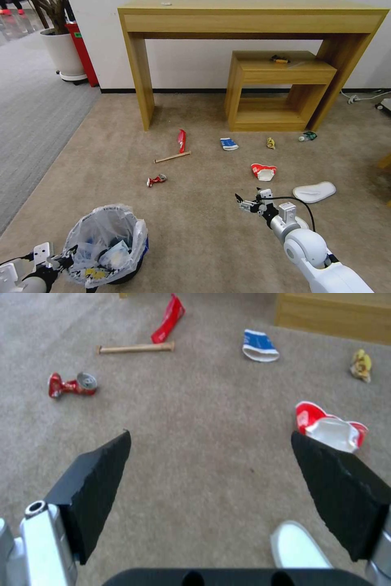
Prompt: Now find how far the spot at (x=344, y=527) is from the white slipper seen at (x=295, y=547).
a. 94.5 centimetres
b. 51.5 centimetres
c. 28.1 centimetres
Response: c. 28.1 centimetres

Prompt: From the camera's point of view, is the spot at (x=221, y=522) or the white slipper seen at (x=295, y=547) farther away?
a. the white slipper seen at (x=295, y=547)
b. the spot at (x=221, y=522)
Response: b. the spot at (x=221, y=522)

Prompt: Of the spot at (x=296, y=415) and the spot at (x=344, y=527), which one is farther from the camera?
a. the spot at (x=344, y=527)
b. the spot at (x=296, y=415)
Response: b. the spot at (x=296, y=415)

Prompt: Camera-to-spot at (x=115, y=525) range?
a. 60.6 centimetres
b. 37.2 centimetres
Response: b. 37.2 centimetres

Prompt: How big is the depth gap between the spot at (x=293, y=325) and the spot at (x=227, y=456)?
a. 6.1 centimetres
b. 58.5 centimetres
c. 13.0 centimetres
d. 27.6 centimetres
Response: d. 27.6 centimetres

